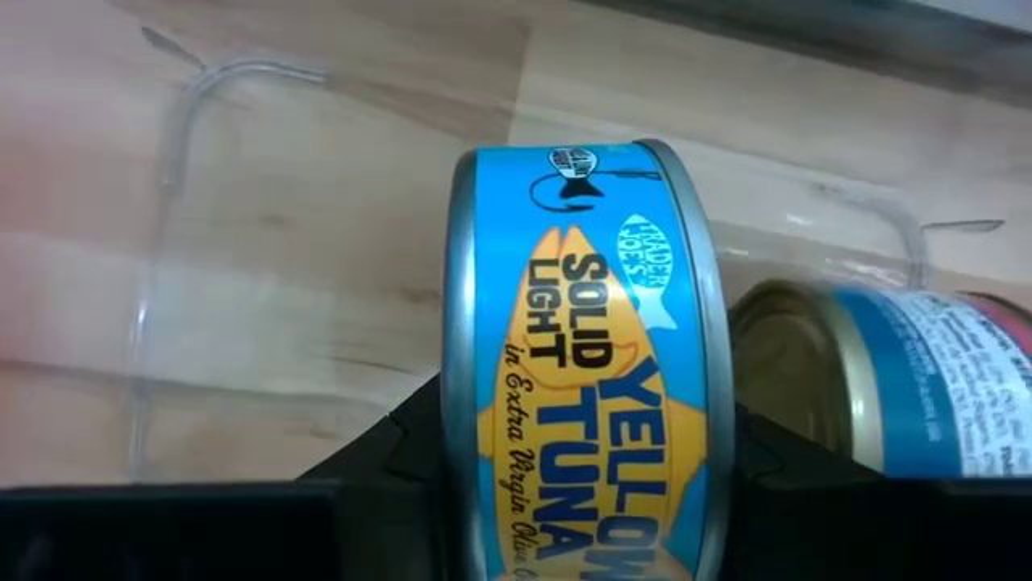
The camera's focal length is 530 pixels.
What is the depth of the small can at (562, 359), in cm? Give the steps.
Real size: about 3.5 cm
Edge pixels: (444, 359), (729, 359)
Size in pixels = 729 - 444 = 285 px
Distance = focal length * real size / size in pixels = 530 * 3.5 / 285 = 6.5 cm
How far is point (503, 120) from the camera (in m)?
0.150
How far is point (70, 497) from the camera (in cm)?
3.4
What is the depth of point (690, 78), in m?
0.150
